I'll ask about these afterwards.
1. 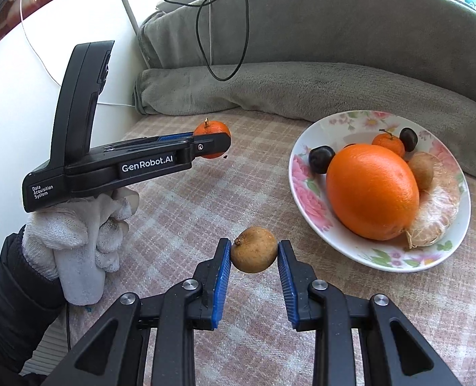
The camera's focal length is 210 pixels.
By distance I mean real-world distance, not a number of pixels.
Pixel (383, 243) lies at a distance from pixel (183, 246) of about 0.17 m.
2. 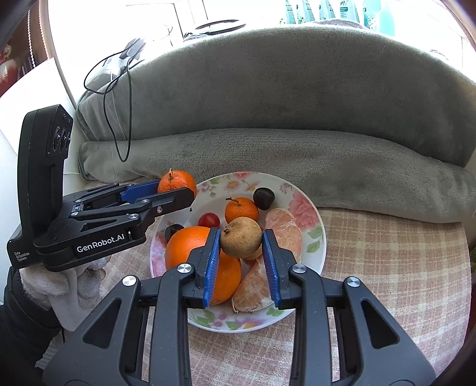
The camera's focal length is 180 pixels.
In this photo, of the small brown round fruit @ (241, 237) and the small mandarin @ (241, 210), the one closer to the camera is the small brown round fruit.
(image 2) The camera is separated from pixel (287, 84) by 0.17 m.
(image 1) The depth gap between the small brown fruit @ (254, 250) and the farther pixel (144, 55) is 0.26 m.
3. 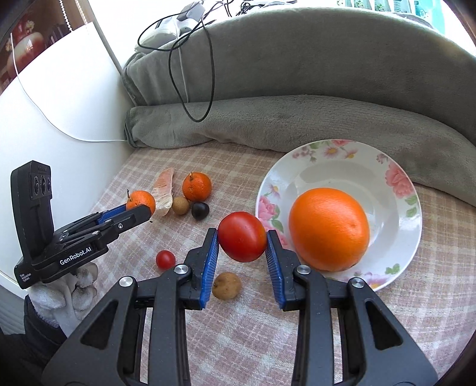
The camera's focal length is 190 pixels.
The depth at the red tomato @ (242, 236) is 0.11 m.
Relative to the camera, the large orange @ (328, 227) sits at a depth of 0.12 m.
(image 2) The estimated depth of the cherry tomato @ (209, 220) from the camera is 0.20 m.
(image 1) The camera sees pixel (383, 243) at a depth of 0.12 m.
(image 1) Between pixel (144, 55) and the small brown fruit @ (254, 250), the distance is 0.48 m.
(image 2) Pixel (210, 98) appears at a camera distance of 0.21 m.
